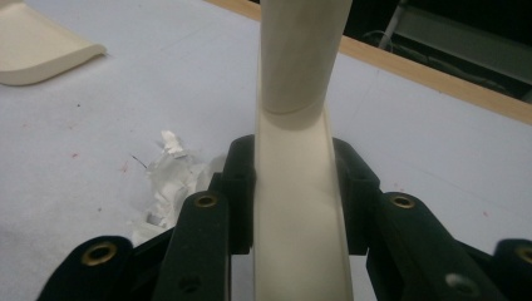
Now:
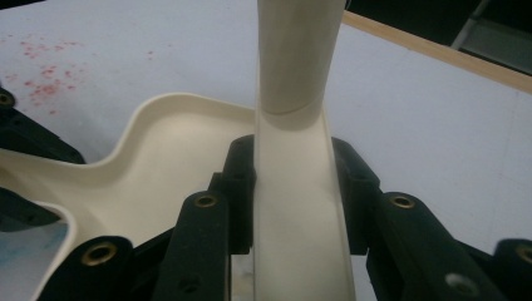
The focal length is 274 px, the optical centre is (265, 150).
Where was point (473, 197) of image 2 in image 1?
hidden
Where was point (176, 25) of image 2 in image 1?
[85, 24]
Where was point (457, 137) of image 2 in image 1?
hidden
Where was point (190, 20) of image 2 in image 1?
[100, 19]
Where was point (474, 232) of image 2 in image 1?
hidden
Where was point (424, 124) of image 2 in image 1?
hidden
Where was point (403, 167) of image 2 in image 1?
hidden
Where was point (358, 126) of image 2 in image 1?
[237, 104]
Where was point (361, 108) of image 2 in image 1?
[244, 89]
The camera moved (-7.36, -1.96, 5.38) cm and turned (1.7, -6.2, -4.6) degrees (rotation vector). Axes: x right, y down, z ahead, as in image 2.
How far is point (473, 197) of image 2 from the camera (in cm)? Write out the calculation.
In image 1: hidden, so can't triangulate
Estimated depth ≈ 19.3 cm
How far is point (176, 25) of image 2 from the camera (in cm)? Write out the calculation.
In image 1: (85, 24)
Lens distortion: small
Without the rotation = (85, 24) rotated by (-1.7, 6.2, 4.6) degrees = (136, 29)
Parallax in x = 136 − 176 = -40 px
Pixels from centre = 136 − 265 = -129 px
Depth = (focal length × move right − pixels from centre × move ahead) ÷ parallax = (274 × (-7.36) − (-129) × 5.38) ÷ (-40) = (-2016.64 − (-694.02)) ÷ (-40) = -1322.62 ÷ (-40) = 33.1 cm
